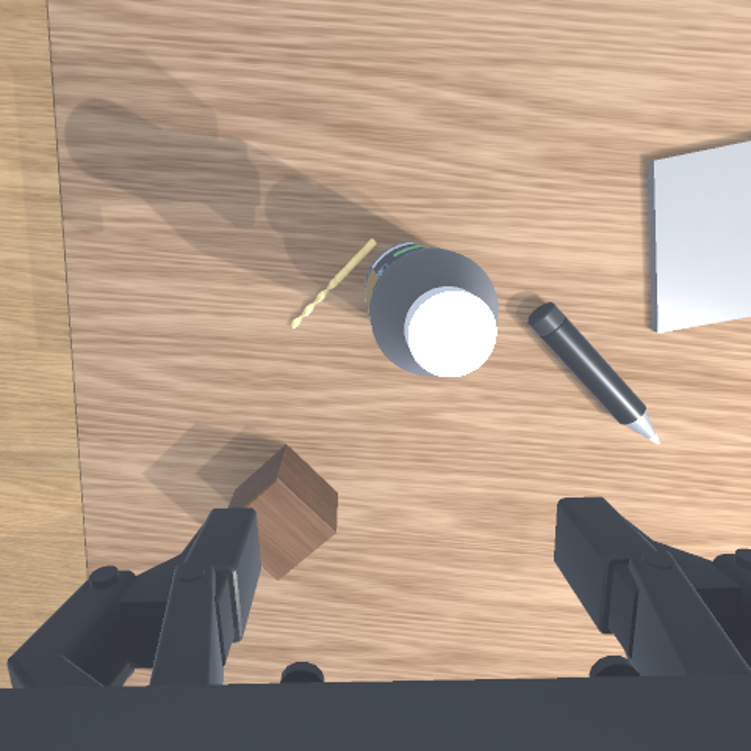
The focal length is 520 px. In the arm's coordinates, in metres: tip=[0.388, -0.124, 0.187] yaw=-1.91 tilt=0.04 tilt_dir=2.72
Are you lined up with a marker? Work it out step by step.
Marker: at (590, 368)
Spot straight below the gripper: (369, 336)
Gap right in the image ≈ 0.122 m
Gap up in the image ≈ -0.019 m
Image right, in the arm's axes = (cos(yaw), sin(yaw)) = (cos(-1.91), sin(-1.91)) = (-0.333, -0.943)
Image up, in the arm's axes = (-sin(yaw), cos(yaw)) = (0.943, -0.333)
Move = gap right * image right + gap up * image up = 0.122 * (-0.333, -0.943) + (-0.019) * (0.943, -0.333) = (-0.059, -0.109) m
Target = tip + move = (0.388, -0.124) + (-0.059, -0.109) = (0.329, -0.233) m
Distance to move = sqrt((-0.059)^2 + (-0.109)^2) = 0.124 m
Lined up (within 0.02 m)? 0.124 >= 0.02, so no
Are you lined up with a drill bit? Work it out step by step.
Drill bit: at (335, 280)
Spot straight below the gripper: (369, 336)
Gap right in the image ≈ -0.019 m
Gap up in the image ≈ 0.035 m
Image right, in the arm's axes = (cos(yaw), sin(yaw)) = (cos(-1.91), sin(-1.91)) = (-0.333, -0.943)
Image up, in the arm's axes = (-sin(yaw), cos(yaw)) = (0.943, -0.333)
Move = gap right * image right + gap up * image up = -0.019 * (-0.333, -0.943) + 0.035 * (0.943, -0.333) = (0.039, 0.006) m
Target = tip + move = (0.388, -0.124) + (0.039, 0.006) = (0.427, -0.118) m
Distance to move = sqrt(0.039^2 + 0.006^2) = 0.039 m
Lined up (within 0.02 m)? 0.039 >= 0.02, so no
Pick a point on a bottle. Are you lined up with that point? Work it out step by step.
Bottle: at (437, 316)
Spot straight below the gripper: (369, 336)
Gap right in the image ≈ 0.019 m
Gap up in the image ≈ 0.034 m
Image right, in the arm's axes = (cos(yaw), sin(yaw)) = (cos(-1.91), sin(-1.91)) = (-0.333, -0.943)
Image up, in the arm's axes = (-sin(yaw), cos(yaw)) = (0.943, -0.333)
Move = gap right * image right + gap up * image up = 0.019 * (-0.333, -0.943) + 0.034 * (0.943, -0.333) = (0.026, -0.029) m
Target = tip + move = (0.388, -0.124) + (0.026, -0.029) = (0.414, -0.153) m
Distance to move = sqrt(0.026^2 + (-0.029)^2) = 0.039 m
Lined up (within 0.02 m)? 0.039 >= 0.02, so no
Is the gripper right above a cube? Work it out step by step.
Cube: at (288, 510)
Spot straight below the gripper: (369, 336)
Gap right in the image ≈ -0.049 m
Gap up in the image ≈ -0.086 m
Image right, in the arm's axes = (cos(yaw), sin(yaw)) = (cos(-1.91), sin(-1.91)) = (-0.333, -0.943)
Image up, in the arm's axes = (-sin(yaw), cos(yaw)) = (0.943, -0.333)
Move = gap right * image right + gap up * image up = -0.049 * (-0.333, -0.943) + (-0.086) * (0.943, -0.333) = (-0.065, 0.075) m
Target = tip + move = (0.388, -0.124) + (-0.065, 0.075) = (0.323, -0.049) m
Distance to move = sqrt((-0.065)^2 + 0.075^2) = 0.099 m
Lined up (within 0.02 m)? 0.099 >= 0.02, so no
